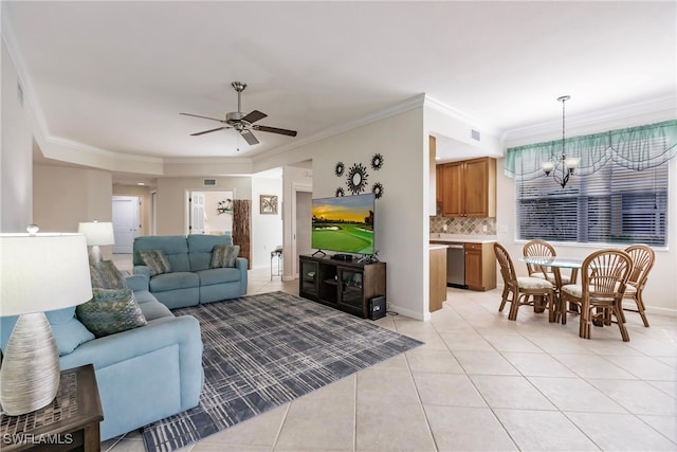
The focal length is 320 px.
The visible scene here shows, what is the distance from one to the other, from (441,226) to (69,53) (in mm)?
6031

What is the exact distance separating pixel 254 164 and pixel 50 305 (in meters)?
6.66

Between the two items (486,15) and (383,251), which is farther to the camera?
(383,251)

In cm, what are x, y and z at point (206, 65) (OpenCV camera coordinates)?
(-124, -151, 297)

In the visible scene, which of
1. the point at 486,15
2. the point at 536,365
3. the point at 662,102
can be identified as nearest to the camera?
the point at 486,15

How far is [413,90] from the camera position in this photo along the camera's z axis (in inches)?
142

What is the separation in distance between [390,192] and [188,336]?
2.96 meters

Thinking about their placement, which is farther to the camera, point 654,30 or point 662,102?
point 662,102

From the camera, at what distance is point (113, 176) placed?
778 cm

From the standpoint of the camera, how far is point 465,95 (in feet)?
12.3

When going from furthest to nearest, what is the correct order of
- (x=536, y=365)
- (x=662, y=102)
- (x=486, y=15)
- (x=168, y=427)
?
(x=662, y=102), (x=536, y=365), (x=486, y=15), (x=168, y=427)

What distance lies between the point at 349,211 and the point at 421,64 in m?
2.01

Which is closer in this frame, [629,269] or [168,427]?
[168,427]

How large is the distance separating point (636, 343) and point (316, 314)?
11.1ft

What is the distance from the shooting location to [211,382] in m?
2.45

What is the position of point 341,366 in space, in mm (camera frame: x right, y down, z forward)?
(22, 1194, 2684)

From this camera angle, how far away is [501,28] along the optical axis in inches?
95.7

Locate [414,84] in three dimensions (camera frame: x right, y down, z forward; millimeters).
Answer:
(823, -1543, 3441)

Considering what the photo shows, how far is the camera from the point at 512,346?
3.10 metres

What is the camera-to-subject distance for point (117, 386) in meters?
1.75

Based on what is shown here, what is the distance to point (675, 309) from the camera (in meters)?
4.00

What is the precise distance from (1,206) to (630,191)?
673 cm

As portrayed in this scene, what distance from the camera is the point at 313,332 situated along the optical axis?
349 centimetres
